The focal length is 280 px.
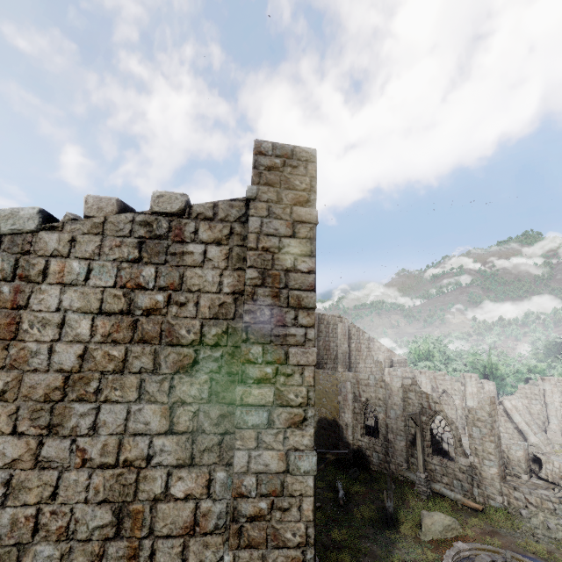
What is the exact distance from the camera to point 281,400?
4703mm

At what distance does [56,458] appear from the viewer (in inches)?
170

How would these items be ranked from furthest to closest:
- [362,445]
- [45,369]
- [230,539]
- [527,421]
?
[527,421] → [362,445] → [45,369] → [230,539]

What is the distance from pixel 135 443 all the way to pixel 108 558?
5.04 feet

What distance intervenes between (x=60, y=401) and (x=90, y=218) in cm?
315

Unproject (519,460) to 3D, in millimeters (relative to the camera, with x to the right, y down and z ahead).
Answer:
(15935, 12002, 18781)

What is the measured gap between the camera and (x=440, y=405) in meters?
18.9

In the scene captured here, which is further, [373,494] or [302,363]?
[373,494]

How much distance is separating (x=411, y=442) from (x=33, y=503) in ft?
71.6

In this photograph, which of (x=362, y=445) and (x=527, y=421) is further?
(x=527, y=421)

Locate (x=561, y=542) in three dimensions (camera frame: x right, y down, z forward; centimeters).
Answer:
(1236, 1150, 1238)

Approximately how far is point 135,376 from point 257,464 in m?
2.47

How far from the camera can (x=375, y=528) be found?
1386 cm

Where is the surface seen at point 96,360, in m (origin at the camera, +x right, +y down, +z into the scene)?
(-3.08, 1.32, 4.68)

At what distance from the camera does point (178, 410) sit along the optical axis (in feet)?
15.4

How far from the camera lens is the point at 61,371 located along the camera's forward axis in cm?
458

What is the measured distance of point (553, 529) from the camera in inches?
518

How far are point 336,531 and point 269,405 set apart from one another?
13.6m

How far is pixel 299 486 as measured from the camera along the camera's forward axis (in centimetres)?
447

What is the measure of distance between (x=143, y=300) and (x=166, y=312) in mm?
449

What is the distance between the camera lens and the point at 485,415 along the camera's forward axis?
54.6 ft

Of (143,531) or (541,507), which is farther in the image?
(541,507)

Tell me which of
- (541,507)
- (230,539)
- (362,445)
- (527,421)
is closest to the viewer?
(230,539)
